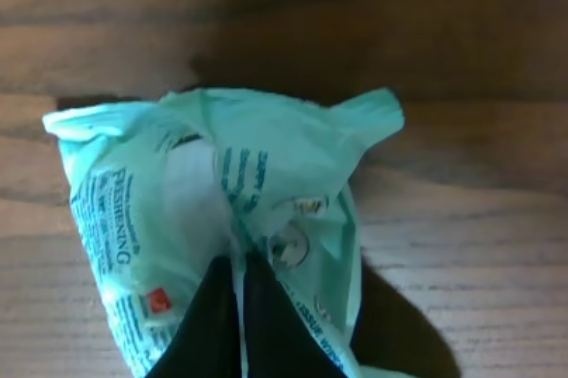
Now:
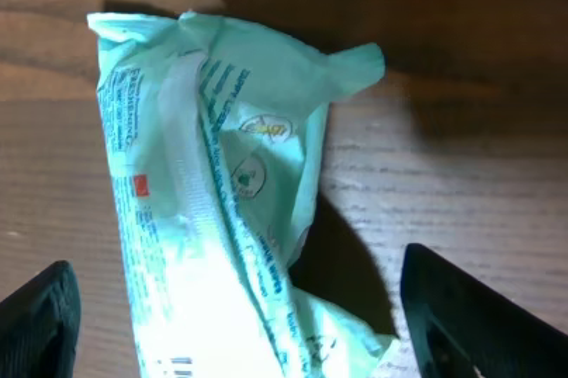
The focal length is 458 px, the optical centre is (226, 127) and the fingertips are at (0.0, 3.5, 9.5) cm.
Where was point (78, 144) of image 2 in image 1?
[65, 283]
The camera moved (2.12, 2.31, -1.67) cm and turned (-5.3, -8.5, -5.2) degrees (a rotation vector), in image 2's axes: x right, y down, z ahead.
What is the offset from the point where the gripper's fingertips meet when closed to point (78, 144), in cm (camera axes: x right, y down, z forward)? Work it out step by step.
Same point in image 1: (65, 283)
Lens distortion: small
Corrected for the turn = (65, 283) rotated by (5.3, 8.5, 5.2) degrees = (130, 221)
Parallax in y = 221 - 144 = 77 px
Pixels from centre = 221 - 127 = 94 px
Depth = (focal length * move down - pixels from centre * move ahead) / parallax = (458 * 2.31 - 94 * (-1.67)) / 77 = (1057.98 - (-156.98)) / 77 = 1214.96 / 77 = 15.8 cm
Right of the camera = (x - centre x) * depth / focal length = (78 - 226) * 15.8 / 458 = -5.1 cm
Down from the camera = (y - centre y) * depth / focal length = (144 - 127) * 15.8 / 458 = 0.6 cm
From the fingertips = (right, down, depth) - fingertips = (-5.1, 0.6, 15.8) - (0.0, 3.5, 9.5) = (-5.1, -2.9, 6.3) cm
Would closing now pinch that exact spot? no
